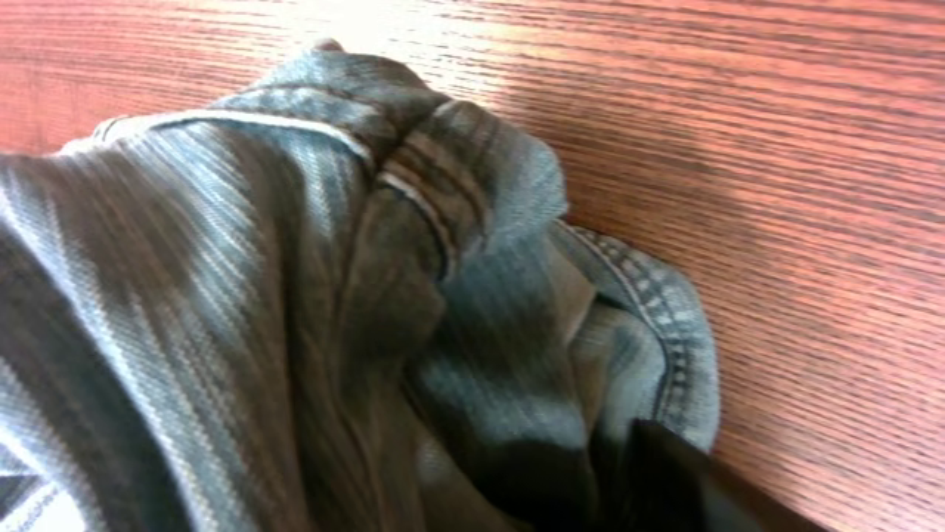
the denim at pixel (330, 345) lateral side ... Left.
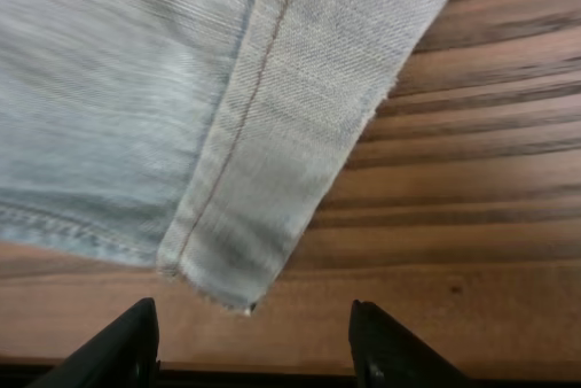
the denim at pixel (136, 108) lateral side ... Left.
